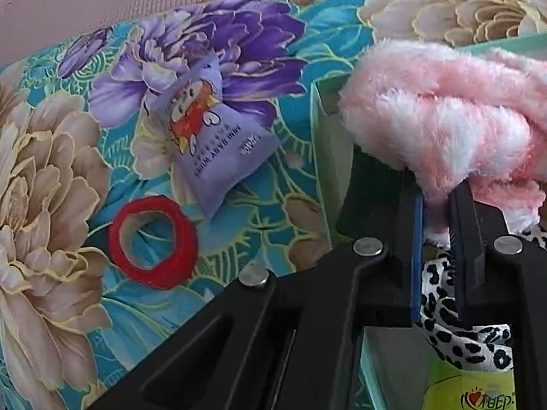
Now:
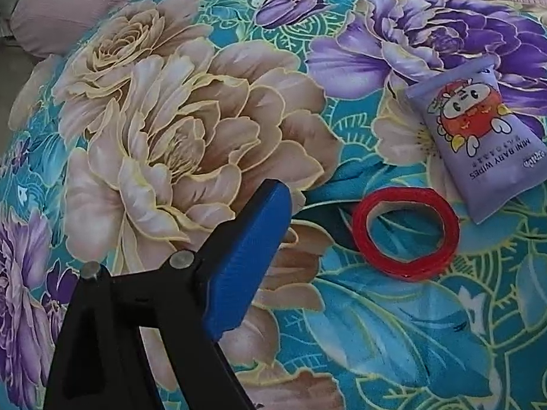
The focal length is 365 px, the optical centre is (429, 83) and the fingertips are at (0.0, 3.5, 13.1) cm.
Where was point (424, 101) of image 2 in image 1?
[162, 111]
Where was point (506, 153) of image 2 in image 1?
[220, 144]
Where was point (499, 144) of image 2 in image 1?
[212, 137]
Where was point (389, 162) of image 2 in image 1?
[143, 177]
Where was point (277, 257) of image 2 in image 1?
[78, 284]
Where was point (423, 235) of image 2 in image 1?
[168, 242]
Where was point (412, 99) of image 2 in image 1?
[156, 112]
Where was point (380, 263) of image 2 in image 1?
[131, 273]
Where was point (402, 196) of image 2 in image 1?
[141, 207]
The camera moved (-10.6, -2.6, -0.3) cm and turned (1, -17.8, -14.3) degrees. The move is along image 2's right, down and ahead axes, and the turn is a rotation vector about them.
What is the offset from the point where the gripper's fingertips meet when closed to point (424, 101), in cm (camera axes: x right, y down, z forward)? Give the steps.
Same point in image 1: (162, 111)
Lens distortion: too large to triangulate
Depth by eye ≈ 24.0 cm
Right of the camera = (x − centre x) × depth ÷ focal length = (424 − 429) × 24.0 ÷ 365 = -0.3 cm
Down from the camera = (y − centre y) × depth ÷ focal length = (101 − 83) × 24.0 ÷ 365 = 1.2 cm
Offset = (right, down, depth) − fingertips = (-0.3, 1.2, 24.0) − (0.0, 3.5, 13.1) = (-0.3, -2.3, 10.9) cm
Between the fingers? no
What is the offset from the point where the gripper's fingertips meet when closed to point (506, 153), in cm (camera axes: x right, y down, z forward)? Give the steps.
Same point in image 1: (220, 144)
Lens distortion: too large to triangulate
Depth by eye ≈ 20.5 cm
Right of the camera ≈ 4.4 cm
Down from the camera ≈ 4.1 cm
Offset = (right, down, depth) − fingertips = (4.4, 4.1, 20.5) − (0.0, 3.5, 13.1) = (4.4, 0.6, 7.4) cm
Between the fingers? no
